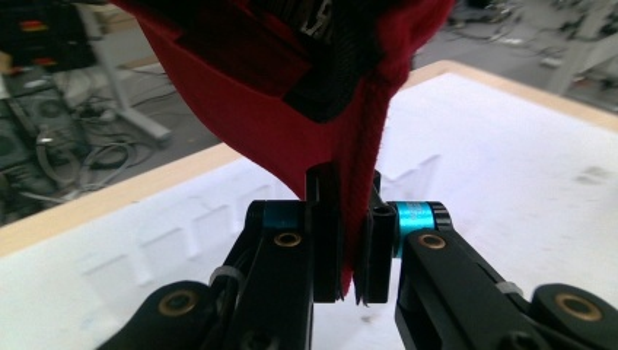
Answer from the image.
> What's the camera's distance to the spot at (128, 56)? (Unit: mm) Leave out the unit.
1580
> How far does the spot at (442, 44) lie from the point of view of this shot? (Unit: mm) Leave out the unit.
2564
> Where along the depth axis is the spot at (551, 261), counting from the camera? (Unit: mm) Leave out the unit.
293
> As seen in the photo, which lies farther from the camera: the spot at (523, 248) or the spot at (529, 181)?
spot at (529, 181)
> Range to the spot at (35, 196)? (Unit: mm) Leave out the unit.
1179
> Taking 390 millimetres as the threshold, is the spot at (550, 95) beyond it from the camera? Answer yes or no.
Yes
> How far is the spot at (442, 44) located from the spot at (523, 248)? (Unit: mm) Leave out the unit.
2677
